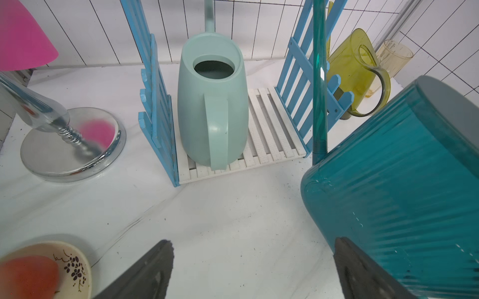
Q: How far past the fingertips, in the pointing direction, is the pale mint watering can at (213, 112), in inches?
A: 5.3 in.
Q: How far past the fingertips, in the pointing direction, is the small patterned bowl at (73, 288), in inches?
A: 2.2 in.
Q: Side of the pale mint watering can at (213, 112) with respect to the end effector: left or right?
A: Left.
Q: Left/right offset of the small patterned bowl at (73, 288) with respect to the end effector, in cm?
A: 22.5 cm to the left.
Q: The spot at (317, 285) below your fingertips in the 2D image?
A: Yes.
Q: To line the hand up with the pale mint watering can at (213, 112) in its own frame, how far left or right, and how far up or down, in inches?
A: 1.5 in to the left and 1.3 in up.
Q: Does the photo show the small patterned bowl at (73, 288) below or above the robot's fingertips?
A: Below.
